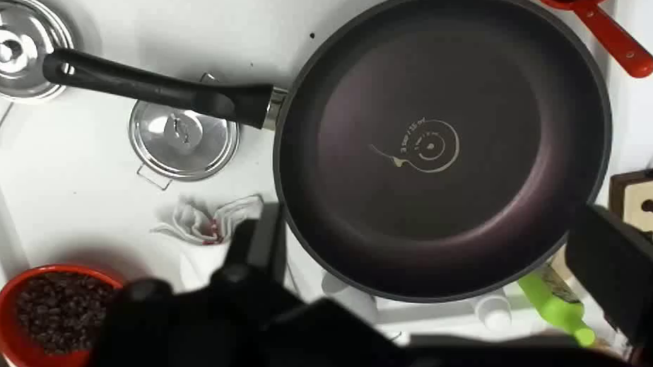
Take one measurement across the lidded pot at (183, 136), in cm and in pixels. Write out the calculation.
True size: about 9.8 cm
Edge pixels: (129, 132), (231, 157)
Size in pixels = sqrt((231 - 129)^2 + (157 - 132)^2) = 105 px
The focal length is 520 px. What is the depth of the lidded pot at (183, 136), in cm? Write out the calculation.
Depth = focal length * true size / size in pixels = 520 * 9.8 / 105 = 48.5 cm
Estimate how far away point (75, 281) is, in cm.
55.5
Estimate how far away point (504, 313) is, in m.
0.546
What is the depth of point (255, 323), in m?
0.100
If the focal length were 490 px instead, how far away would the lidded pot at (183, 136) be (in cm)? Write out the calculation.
Depth = focal length * true size / size in pixels = 490 * 9.8 / 105 = 45.7 cm
